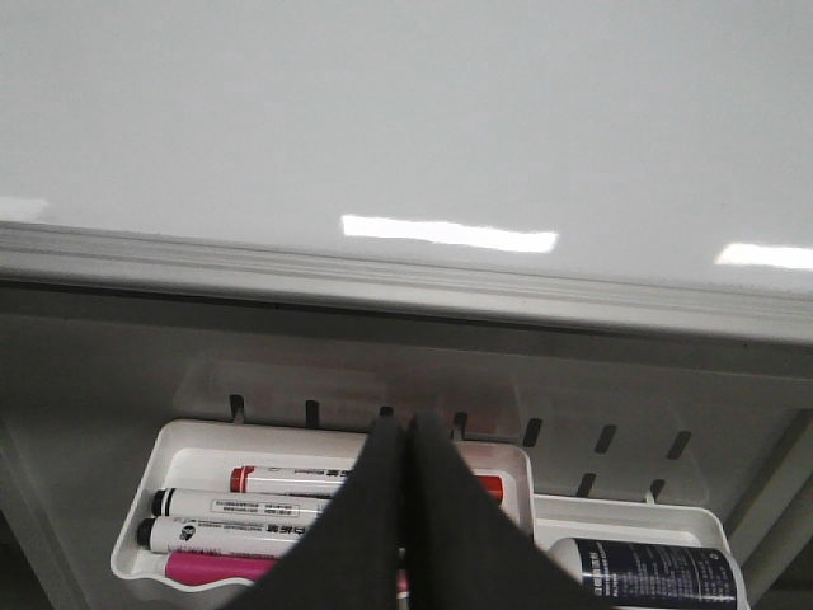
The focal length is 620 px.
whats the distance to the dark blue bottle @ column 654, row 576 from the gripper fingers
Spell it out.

Twenty-seven centimetres

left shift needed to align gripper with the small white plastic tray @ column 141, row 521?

Yes

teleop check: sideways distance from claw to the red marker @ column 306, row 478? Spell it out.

Five centimetres left

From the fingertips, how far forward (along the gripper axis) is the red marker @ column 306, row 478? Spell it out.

Eighteen centimetres

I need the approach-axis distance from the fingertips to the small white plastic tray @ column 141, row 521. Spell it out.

Fifteen centimetres

